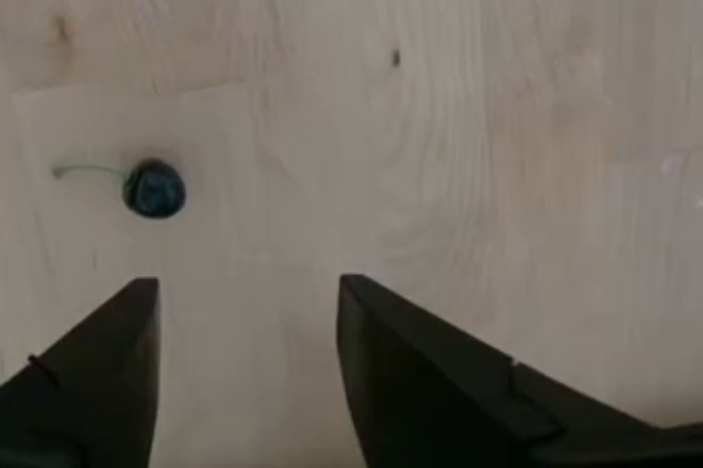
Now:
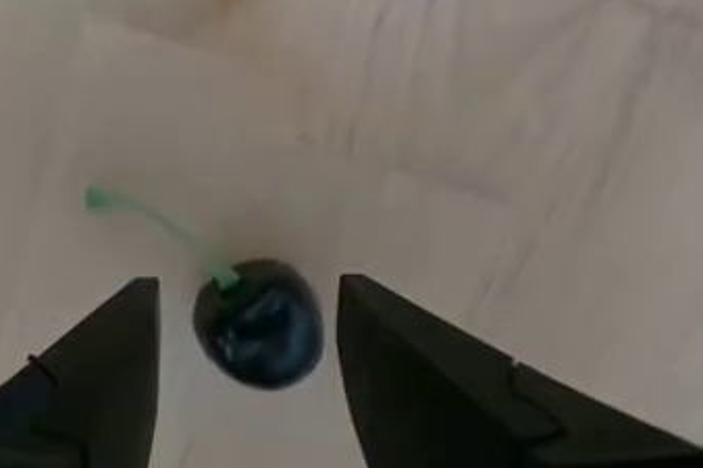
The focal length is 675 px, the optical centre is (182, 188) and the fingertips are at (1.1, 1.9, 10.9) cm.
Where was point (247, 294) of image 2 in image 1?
[136, 177]
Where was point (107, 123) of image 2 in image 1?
[45, 136]
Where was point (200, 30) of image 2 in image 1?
[64, 75]
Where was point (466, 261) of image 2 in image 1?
[240, 115]
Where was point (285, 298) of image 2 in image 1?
[155, 173]
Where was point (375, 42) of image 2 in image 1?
[140, 39]
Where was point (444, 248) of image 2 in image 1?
[225, 114]
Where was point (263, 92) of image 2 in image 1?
[104, 87]
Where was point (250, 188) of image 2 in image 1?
[121, 132]
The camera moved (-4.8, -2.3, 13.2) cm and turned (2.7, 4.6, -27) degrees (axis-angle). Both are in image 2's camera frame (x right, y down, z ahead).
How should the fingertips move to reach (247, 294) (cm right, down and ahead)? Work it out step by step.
In image 1: (136, 177)
Lens distortion: small
With the camera's turn undone = (136, 177) rotated by (-2.7, -4.6, 27) degrees = (86, 175)
Disparity in x = 86 − 247 = -161 px
Pixels from centre = 86 − 182 = -96 px
Depth = (focal length × move right − pixels from centre × move ahead) / disparity = (675 × (-4.8) − (-96) × 13.2) / (-161) = (-3240 − (-1267.2)) / (-161) = -1972.8 / (-161) = 12.3 cm
Right of the camera = (x − centre x) × depth / focal length = (247 − 182) × 12.3 / 675 = 1.2 cm
Down from the camera = (y − centre y) × depth / focal length = (294 − 188) × 12.3 / 675 = 1.9 cm
From the fingertips = (right, down, depth) − fingertips = (1.2, 1.9, 12.3) − (1.1, 1.9, 10.9) = (0.1, 0.0, 1.4) cm
If I closed now, would that point be between the fingertips? maybe
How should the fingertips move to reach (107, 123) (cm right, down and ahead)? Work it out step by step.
In image 1: (45, 136)
Lens distortion: small
With the camera's turn undone = (45, 136) rotated by (-2.7, -4.6, 27) degrees = (22, 96)
Disparity in x = 22 − 107 = -85 px
Pixels from centre = 22 − 182 = -160 px
Depth = (focal length × move right − pixels from centre × move ahead) / disparity = (675 × (-4.8) − (-160) × 13.2) / (-85) = (-3240 − (-2112)) / (-85) = -1128 / (-85) = 13.3 cm
Right of the camera = (x − centre x) × depth / focal length = (107 − 182) × 13.3 / 675 = -1.5 cm
Down from the camera = (y − centre y) × depth / focal length = (123 − 188) × 13.3 / 675 = -1.3 cm
From the fingertips = (right, down, depth) − fingertips = (-1.5, -1.3, 13.3) − (1.1, 1.9, 10.9) = (-2.6, -3.2, 2.4) cm
If I closed now, would that point be between the fingertips? no
